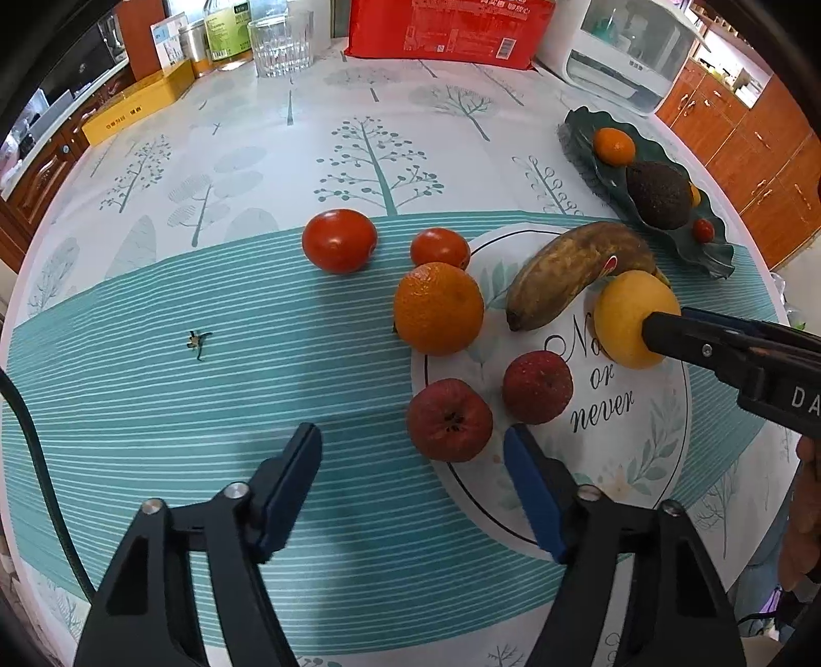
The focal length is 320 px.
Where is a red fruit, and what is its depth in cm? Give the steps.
Position in the image: (449, 420)
Edge pixels: (418, 393), (479, 453)
Size in the image = √((479 - 418)² + (453 - 393)²) = 86 px
Real size ≈ 3.3 cm
Depth = focal length × real size / size in the image = 320 × 3.3 / 86 = 12.3 cm
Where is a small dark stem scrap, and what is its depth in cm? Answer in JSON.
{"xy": [197, 342], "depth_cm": 13.7}
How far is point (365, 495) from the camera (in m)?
0.12
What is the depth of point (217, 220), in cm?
16.6
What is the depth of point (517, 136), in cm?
23.2
